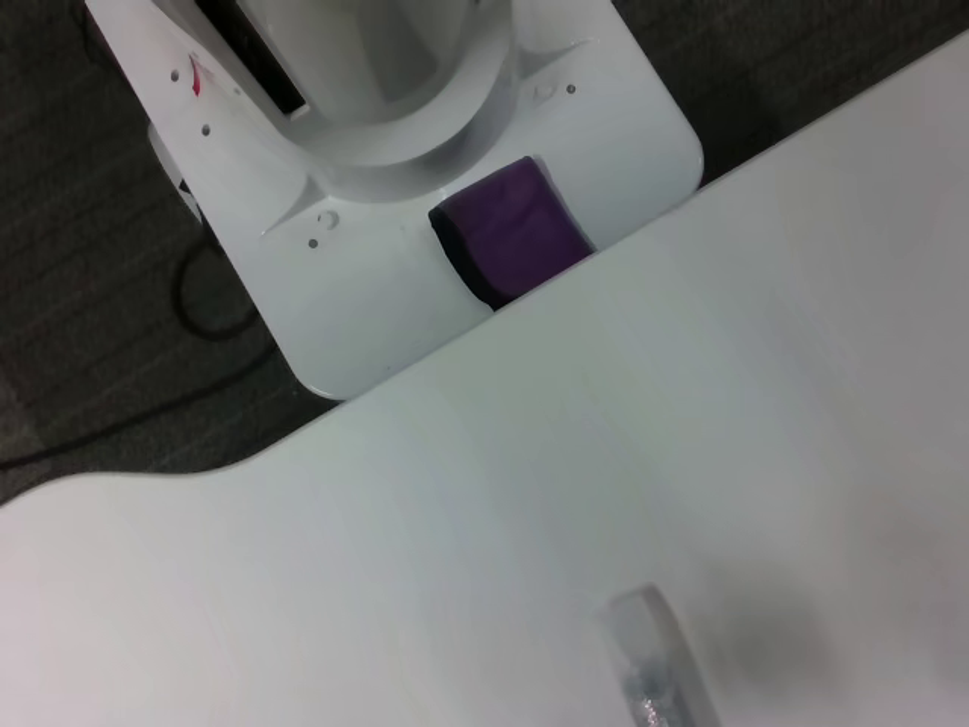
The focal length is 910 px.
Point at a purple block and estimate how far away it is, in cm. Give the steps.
Location: (510, 227)
Edge pixels: (454, 265), (561, 201)
Span in the image = sqrt((561 - 454)^2 + (265 - 201)^2) = 125 px
True span ≈ 10.4 cm
Distance from the camera = focal length * true span / span in the image = 910 * 10.4 / 125 = 75.7 cm
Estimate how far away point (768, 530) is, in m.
0.247
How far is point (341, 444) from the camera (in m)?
0.258
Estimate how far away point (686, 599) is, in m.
0.247
